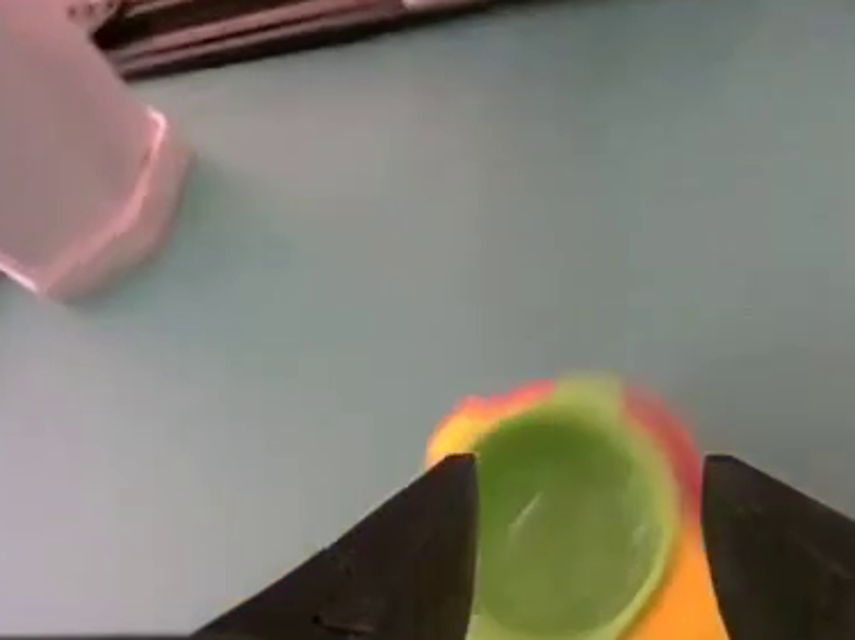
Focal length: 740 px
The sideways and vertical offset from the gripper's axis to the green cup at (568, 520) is 2 mm to the right and 58 mm down.
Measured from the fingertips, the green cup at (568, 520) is 101 mm away.
